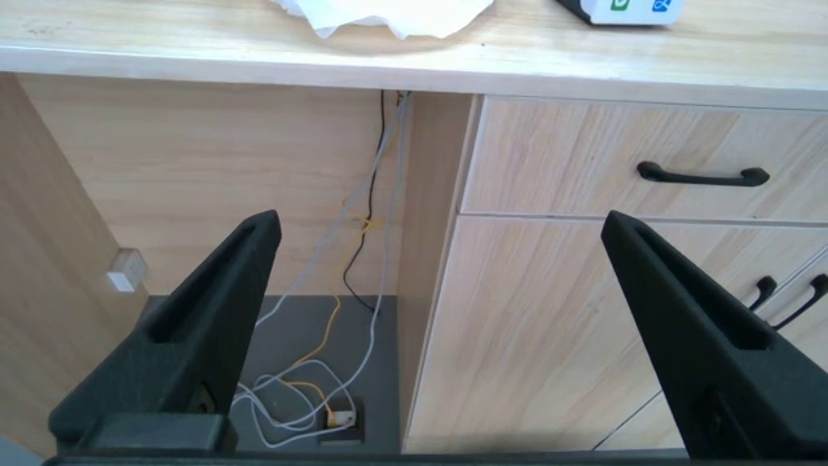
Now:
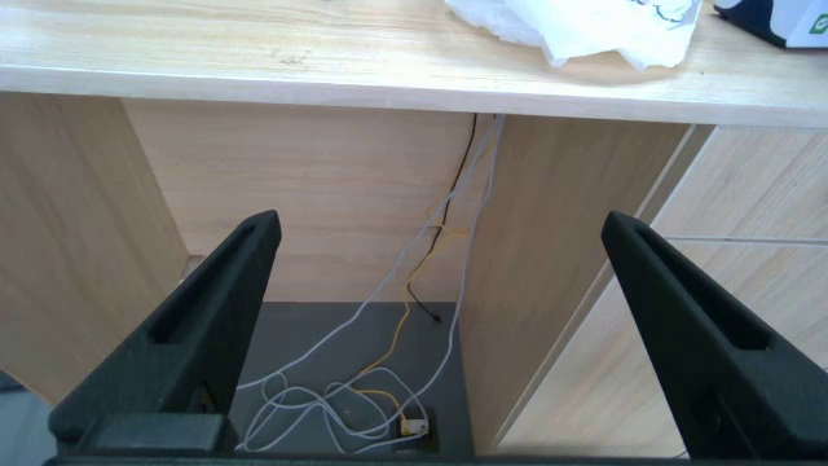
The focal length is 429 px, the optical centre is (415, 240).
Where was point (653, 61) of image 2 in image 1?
[417, 31]
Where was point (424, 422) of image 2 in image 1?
[352, 413]
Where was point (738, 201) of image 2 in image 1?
[541, 176]
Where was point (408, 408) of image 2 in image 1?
[334, 399]
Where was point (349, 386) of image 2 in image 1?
[280, 378]
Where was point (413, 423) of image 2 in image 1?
[340, 415]
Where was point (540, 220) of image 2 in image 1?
[423, 206]
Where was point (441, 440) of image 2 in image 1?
[367, 431]
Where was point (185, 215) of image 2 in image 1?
[110, 207]
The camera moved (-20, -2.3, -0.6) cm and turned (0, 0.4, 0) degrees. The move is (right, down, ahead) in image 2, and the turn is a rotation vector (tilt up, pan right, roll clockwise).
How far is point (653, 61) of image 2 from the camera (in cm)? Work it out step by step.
Same point in image 1: (417, 31)
Lens distortion: small
Corrected for the turn = (417, 31) rotated by (0, -0.4, 0) degrees = (414, 31)
Disparity in x = 414 - 653 = -239 px
Pixels from centre = 414 - 415 = -1 px
Depth = (focal length * move right - pixels from centre * move ahead) / disparity = (429 * (-20) - (-1) * (-0.6)) / (-239) = (-8580 - 0.6) / (-239) = -8580.6 / (-239) = 35.9 cm
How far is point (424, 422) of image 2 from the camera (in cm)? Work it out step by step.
Same point in image 1: (352, 413)
Lens distortion: small
Corrected for the turn = (352, 413) rotated by (0, -0.4, 0) degrees = (349, 413)
Disparity in x = 349 - 424 = -75 px
Pixels from centre = 349 - 415 = -66 px
Depth = (focal length * move right - pixels from centre * move ahead) / disparity = (429 * (-20) - (-66) * (-0.6)) / (-75) = (-8580 - 39.6) / (-75) = -8619.6 / (-75) = 114.9 cm
